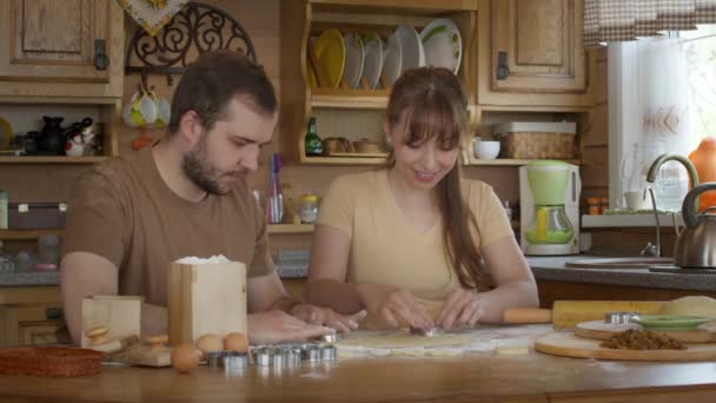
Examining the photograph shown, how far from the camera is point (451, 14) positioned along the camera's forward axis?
4.66 m

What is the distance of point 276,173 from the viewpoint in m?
4.50

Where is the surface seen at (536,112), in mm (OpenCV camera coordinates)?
(830, -414, 5008)

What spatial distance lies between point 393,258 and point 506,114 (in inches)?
99.7

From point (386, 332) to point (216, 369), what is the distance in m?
0.54

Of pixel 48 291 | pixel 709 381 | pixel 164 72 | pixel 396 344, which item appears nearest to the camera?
pixel 709 381

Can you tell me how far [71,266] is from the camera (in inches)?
78.8

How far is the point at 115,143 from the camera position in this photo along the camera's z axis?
4188 mm

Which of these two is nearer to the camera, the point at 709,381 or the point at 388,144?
the point at 709,381

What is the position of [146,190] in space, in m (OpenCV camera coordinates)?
(-0.43, -0.02, 2.17)

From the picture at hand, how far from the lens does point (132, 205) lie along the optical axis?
214cm

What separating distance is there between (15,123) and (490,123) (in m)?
2.09

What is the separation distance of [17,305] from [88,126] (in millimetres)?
836

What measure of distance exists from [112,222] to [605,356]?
0.97m

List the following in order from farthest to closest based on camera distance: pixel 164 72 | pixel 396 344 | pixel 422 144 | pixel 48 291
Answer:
pixel 164 72 > pixel 48 291 > pixel 422 144 > pixel 396 344

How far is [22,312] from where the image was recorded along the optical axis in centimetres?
368

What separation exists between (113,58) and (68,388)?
2867 mm

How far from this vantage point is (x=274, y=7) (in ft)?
15.2

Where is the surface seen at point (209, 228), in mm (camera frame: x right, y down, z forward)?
(-310, 55, 2242)

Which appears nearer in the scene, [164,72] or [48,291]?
[48,291]

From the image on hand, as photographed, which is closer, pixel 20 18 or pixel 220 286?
pixel 220 286

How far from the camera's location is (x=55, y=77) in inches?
159

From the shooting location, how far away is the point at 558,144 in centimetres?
481
